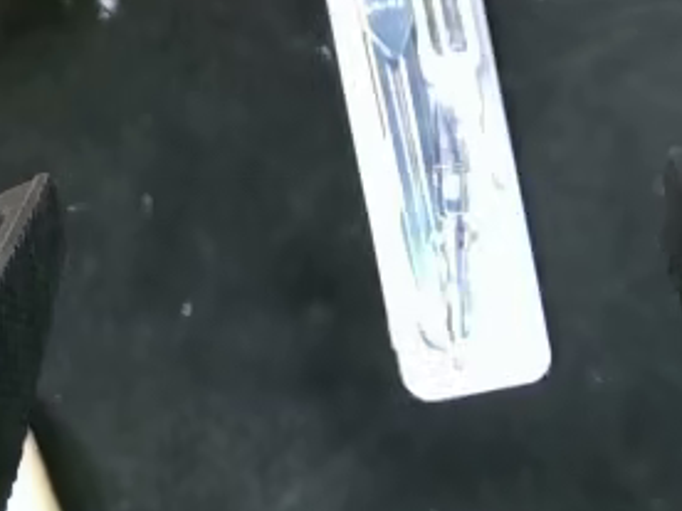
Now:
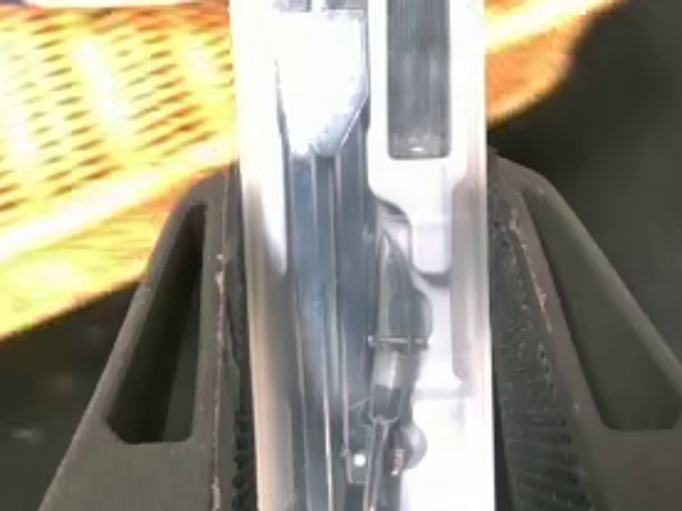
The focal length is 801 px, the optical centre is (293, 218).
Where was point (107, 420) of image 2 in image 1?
on the gripper
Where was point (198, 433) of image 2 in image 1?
on the gripper
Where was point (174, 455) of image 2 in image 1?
on the gripper
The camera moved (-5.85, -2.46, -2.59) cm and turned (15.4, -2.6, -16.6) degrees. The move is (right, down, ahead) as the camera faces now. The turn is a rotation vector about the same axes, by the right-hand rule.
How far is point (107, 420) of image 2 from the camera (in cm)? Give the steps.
Same point in image 1: it moves with the camera, so can't triangulate
Depth ≈ 7.9 cm
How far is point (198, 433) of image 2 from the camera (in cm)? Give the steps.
Same point in image 1: it moves with the camera, so can't triangulate
Depth ≈ 7.7 cm
